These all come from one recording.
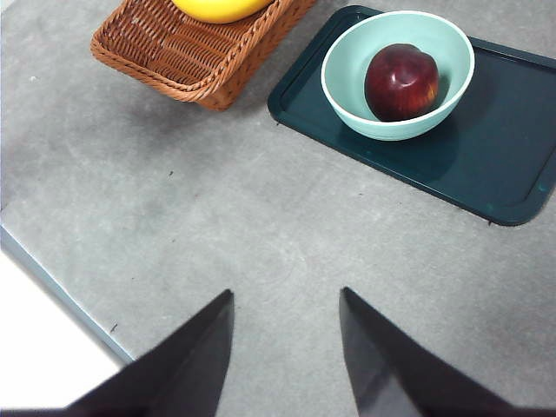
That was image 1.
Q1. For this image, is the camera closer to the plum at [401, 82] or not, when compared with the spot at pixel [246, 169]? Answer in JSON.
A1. {"result": true}

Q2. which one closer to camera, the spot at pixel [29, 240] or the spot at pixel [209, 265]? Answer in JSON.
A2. {"result": "spot at pixel [209, 265]"}

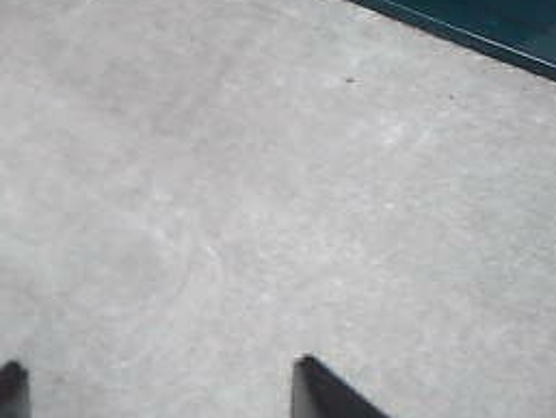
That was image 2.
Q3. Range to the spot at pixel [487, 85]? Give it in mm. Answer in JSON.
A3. {"result_mm": 335}

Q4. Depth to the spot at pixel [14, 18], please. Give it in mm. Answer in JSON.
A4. {"result_mm": 378}

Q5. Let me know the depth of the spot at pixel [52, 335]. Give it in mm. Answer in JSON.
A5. {"result_mm": 329}

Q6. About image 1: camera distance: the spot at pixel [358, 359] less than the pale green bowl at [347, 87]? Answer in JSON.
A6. {"result": true}

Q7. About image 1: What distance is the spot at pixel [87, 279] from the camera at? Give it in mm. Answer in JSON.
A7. {"result_mm": 377}

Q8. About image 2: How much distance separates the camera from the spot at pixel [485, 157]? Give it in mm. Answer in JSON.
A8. {"result_mm": 327}

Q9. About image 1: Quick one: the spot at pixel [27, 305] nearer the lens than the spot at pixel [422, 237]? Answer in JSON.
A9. {"result": false}

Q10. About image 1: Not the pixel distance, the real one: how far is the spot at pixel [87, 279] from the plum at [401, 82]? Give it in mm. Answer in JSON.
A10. {"result_mm": 335}

